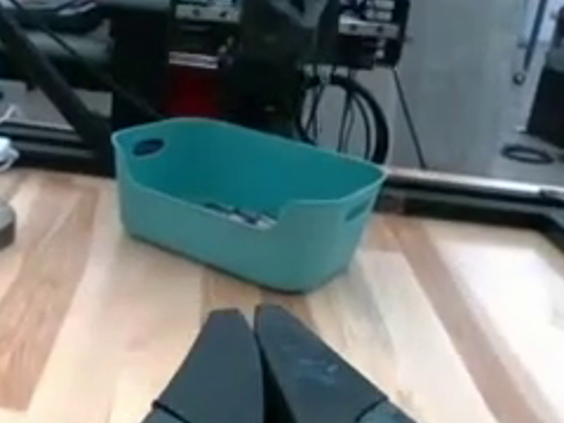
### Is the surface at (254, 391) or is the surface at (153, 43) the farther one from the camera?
Looks like the surface at (153, 43).

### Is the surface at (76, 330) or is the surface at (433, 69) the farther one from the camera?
Looks like the surface at (433, 69).

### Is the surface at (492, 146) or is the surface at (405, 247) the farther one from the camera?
Looks like the surface at (492, 146).

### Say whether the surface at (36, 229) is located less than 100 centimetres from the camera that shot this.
Yes.

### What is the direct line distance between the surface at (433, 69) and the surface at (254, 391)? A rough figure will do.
I'd say 245 centimetres.

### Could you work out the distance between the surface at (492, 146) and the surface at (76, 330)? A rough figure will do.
229 centimetres or so.

